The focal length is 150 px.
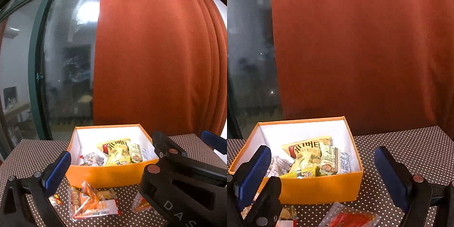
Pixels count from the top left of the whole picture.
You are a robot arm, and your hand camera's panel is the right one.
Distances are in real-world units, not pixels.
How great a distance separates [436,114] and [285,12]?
2.355 ft

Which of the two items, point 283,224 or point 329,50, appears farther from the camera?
point 329,50

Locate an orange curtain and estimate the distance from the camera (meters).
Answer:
[371,39], 0.408 meters

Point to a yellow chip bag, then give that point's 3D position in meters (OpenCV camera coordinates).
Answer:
(306,150), at (-0.087, 0.097, 0.373)

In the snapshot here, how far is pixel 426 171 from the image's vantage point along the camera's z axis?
39.0 centimetres

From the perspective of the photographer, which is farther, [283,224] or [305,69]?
[305,69]

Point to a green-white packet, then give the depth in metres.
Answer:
(329,159), 0.352 metres

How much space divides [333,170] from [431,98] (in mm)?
486

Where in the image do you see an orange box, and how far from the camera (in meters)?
[323, 188], 0.282 meters

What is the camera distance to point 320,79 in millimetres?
458

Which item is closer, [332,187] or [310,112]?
[332,187]

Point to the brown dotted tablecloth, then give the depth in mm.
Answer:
[420, 155], 464 mm

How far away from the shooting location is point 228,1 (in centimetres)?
40.6

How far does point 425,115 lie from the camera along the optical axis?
0.576m

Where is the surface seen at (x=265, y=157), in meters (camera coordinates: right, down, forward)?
(-0.054, 0.034, 0.096)

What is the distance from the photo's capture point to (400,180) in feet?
0.238

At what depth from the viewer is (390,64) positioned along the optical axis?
0.454 meters

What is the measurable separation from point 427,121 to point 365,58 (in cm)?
41.0

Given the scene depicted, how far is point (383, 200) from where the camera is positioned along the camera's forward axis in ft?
1.053

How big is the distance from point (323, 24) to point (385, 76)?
0.847ft

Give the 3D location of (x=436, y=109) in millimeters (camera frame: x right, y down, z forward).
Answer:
(434, -10, 567)

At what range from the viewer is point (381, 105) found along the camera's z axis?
0.530 metres
